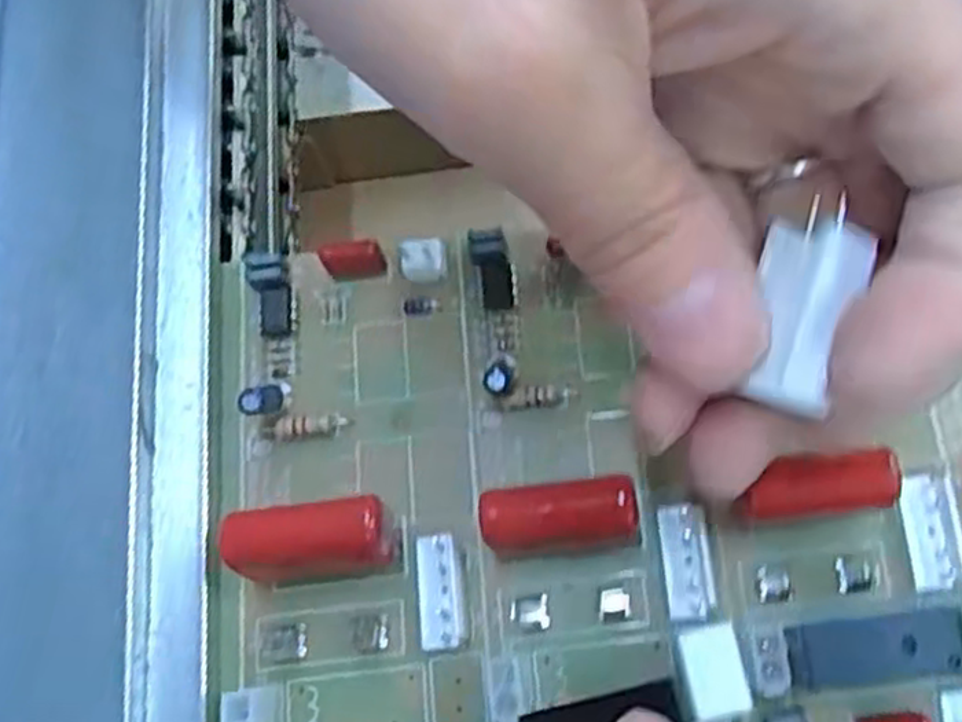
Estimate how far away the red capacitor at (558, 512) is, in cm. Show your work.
Edge pixels: (478, 527), (638, 510)
Physical span ~ 2.9 cm
Span in the image = sqrt((638 - 478)**2 + (527 - 510)**2) = 161 px
Focal length ~ 950 px
Distance = focal length * physical span / span in the image = 950 * 2.9 / 161 = 17.1 cm
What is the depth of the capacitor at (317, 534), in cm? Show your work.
Edge pixels: (217, 554), (394, 531)
Physical span ~ 3.2 cm
Span in the image = sqrt((394 - 217)**2 + (554 - 531)**2) = 178 px
Distance = focal length * physical span / span in the image = 950 * 3.2 / 178 = 17.1 cm
